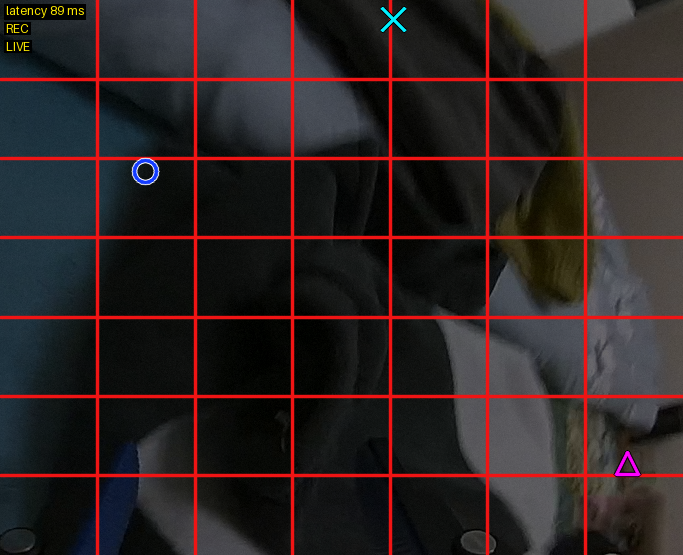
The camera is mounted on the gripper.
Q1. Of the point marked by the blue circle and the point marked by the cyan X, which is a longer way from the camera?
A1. the point marked by the cyan X

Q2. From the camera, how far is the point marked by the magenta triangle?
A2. ~94.9cm

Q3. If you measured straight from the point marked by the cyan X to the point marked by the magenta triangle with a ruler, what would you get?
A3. ~108.0cm

